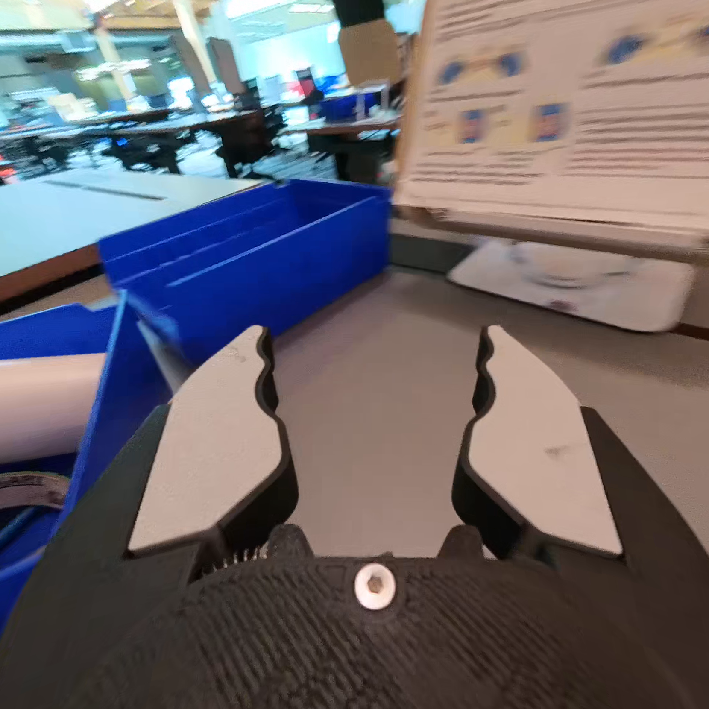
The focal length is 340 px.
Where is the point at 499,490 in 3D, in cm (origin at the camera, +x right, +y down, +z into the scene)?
(2.9, 2.7, 6.6)

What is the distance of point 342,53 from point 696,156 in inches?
77.90

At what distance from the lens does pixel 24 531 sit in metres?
0.249

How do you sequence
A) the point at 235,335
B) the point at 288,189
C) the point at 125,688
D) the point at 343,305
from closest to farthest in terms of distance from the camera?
the point at 125,688 < the point at 235,335 < the point at 343,305 < the point at 288,189

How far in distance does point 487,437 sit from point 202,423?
0.067m

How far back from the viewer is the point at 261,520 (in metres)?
0.071

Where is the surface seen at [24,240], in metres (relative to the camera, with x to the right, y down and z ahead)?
(-0.603, -0.211, 0.664)

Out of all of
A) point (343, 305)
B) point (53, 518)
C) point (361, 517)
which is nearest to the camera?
point (361, 517)

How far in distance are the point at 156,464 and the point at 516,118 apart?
0.347m

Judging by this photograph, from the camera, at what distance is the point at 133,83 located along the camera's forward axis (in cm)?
492.8

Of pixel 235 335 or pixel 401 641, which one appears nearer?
pixel 401 641

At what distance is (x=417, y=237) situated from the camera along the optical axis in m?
0.543

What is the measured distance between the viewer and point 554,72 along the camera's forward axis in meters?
0.256

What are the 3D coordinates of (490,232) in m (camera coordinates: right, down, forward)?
(0.126, -0.113, 0.308)

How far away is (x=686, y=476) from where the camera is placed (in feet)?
0.662

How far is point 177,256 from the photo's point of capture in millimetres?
457

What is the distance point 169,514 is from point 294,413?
0.757 ft

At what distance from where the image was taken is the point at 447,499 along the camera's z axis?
0.217 metres

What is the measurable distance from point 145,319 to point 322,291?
180 millimetres

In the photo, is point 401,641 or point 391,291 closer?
point 401,641

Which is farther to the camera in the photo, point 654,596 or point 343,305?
point 343,305

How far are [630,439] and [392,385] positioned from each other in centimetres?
17.5

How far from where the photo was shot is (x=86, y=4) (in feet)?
14.620
